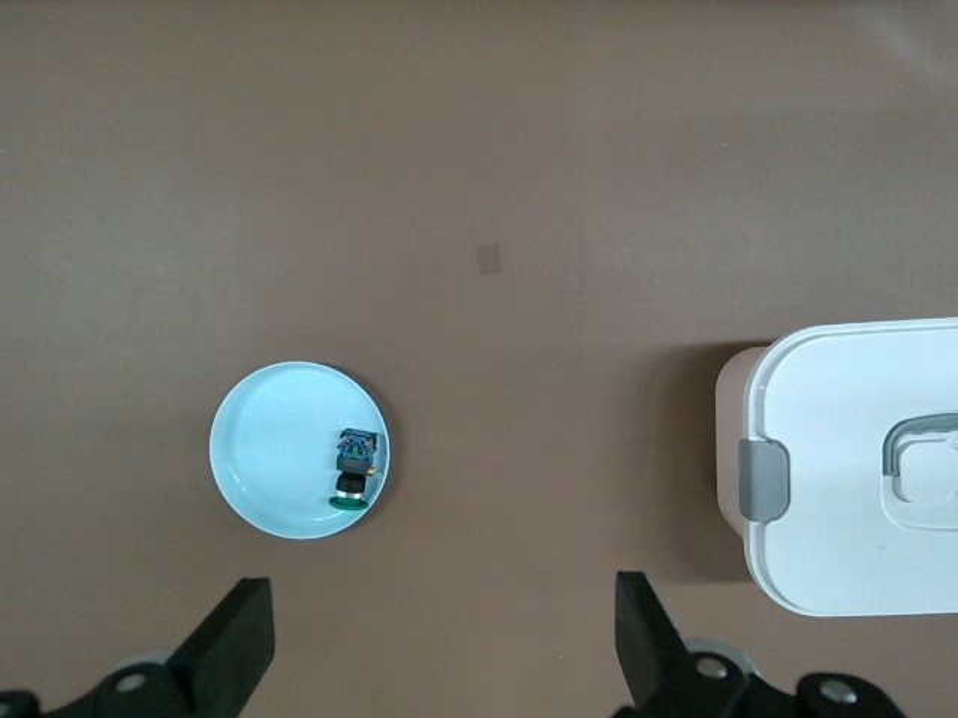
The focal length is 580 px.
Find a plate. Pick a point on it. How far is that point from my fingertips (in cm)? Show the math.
Where the fingertips would meet: pixel (447, 584), depth ≈ 16.4 cm
Plate: pixel (270, 464), depth ≈ 60.6 cm
Forward = object depth - fingertip depth = 60.6 - 16.4 = 44.2 cm
Right of the fingertips ≈ -21.3 cm
Down from the fingertips ≈ 4.1 cm
Straight-line distance = √(forward² + right² + down²) = √(44.2² + (-21.3)² + 4.1²) = 49.2 cm
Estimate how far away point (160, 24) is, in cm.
57.6
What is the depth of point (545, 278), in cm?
59.4
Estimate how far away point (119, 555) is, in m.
0.619
